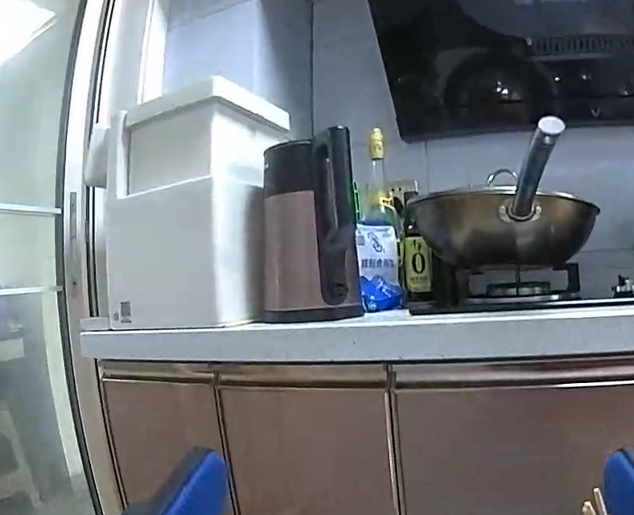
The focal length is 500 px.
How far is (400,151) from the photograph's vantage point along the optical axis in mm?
1166

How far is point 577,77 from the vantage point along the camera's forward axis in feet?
2.920

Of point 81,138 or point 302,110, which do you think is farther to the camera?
point 302,110

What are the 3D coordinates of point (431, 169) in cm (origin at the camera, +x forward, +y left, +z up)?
(113.2, -26.4, 21.1)

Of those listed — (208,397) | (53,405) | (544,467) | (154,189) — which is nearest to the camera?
(544,467)

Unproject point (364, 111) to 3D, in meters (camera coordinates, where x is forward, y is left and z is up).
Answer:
(1.208, -0.108, 0.369)

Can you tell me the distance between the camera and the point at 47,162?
0.945 meters

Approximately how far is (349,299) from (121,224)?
0.397 metres

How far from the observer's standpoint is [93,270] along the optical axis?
1013 mm

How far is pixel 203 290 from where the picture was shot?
2.272 feet

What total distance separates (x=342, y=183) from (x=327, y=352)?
0.216m

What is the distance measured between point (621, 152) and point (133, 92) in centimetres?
110.6

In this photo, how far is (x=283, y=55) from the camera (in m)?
1.098

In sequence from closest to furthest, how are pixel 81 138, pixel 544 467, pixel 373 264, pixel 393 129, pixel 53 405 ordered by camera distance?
1. pixel 544 467
2. pixel 373 264
3. pixel 53 405
4. pixel 81 138
5. pixel 393 129

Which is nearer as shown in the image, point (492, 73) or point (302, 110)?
point (492, 73)

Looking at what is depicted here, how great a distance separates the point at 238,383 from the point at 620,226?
862 mm

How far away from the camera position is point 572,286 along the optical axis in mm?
764

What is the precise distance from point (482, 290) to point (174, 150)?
602 millimetres

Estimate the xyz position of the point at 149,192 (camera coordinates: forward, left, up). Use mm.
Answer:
(744, 266, 104)

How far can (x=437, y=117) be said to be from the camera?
1.062 m

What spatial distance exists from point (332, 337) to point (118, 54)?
2.981ft

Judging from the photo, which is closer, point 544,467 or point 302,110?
point 544,467

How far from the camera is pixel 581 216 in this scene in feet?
2.261
